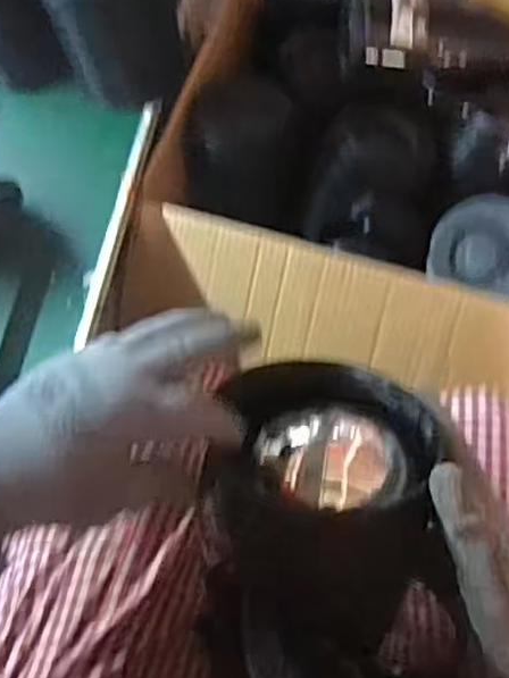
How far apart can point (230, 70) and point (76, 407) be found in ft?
2.060

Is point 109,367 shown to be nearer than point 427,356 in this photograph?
Yes

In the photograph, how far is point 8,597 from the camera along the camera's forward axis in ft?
1.623

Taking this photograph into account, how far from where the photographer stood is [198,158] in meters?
0.889

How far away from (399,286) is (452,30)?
41.0cm

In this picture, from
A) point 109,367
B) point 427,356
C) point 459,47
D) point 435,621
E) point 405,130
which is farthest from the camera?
point 459,47

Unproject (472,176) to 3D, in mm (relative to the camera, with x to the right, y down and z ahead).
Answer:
(247, -184, 815)

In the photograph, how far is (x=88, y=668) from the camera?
0.448 meters

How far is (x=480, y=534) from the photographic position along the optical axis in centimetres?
35.2

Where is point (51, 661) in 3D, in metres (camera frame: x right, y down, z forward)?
(-0.118, 0.188, 0.459)

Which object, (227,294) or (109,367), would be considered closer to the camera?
(109,367)

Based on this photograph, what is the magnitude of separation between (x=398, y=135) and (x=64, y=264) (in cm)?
38.7

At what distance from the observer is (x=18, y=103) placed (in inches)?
32.58

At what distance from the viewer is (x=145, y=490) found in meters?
0.385

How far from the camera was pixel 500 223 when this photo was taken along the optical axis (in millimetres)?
732

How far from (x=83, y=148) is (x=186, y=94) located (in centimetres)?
14.8

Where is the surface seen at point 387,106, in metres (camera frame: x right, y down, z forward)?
(0.149, -0.260, 0.797)

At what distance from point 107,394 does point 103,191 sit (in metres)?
0.444

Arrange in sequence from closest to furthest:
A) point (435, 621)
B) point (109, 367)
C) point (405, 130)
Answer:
point (109, 367) → point (435, 621) → point (405, 130)

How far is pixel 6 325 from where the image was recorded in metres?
0.700

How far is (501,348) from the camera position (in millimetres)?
692

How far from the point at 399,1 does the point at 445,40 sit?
6.94 inches

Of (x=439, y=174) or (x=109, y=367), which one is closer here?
(x=109, y=367)
